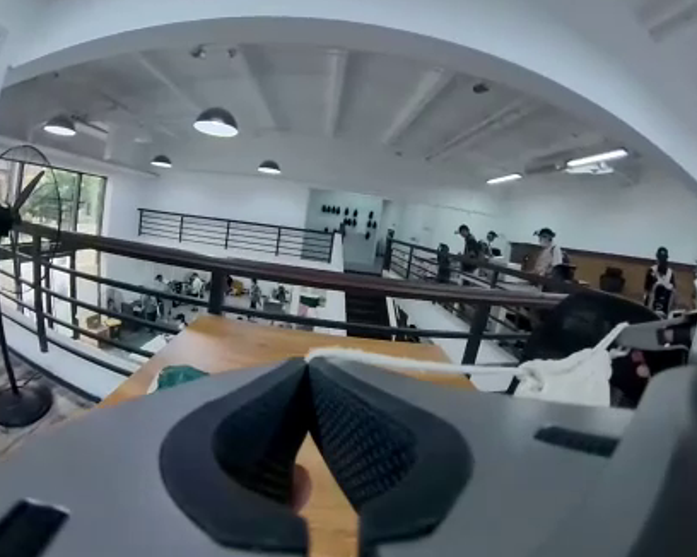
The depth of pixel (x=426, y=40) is 89 centimetres.
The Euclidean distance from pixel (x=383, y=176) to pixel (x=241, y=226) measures 418 centimetres.
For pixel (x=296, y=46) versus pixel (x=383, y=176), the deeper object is pixel (x=383, y=176).
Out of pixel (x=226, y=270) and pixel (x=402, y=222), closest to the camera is pixel (x=226, y=270).
